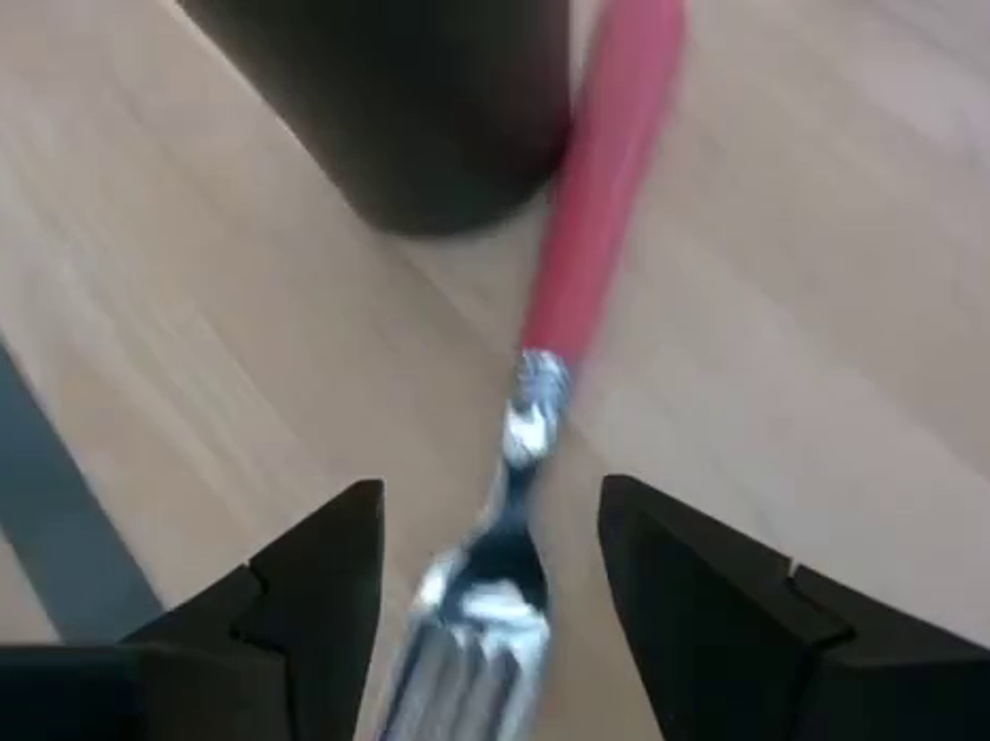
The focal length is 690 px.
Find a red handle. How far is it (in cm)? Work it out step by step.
Pixel: (625, 88)
Endpoints: (564, 168), (638, 186)
Span in pixels = √((638 − 564)² + (186 − 168)²) = 76 px
Actual span ≈ 1.7 cm
Depth = focal length × actual span ÷ span in pixels = 690 × 1.7 ÷ 76 = 15.4 cm
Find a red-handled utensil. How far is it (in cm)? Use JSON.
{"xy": [466, 688], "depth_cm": 13.4}
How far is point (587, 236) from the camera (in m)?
0.15
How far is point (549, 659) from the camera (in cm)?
13.5
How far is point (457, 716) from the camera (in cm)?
13.4
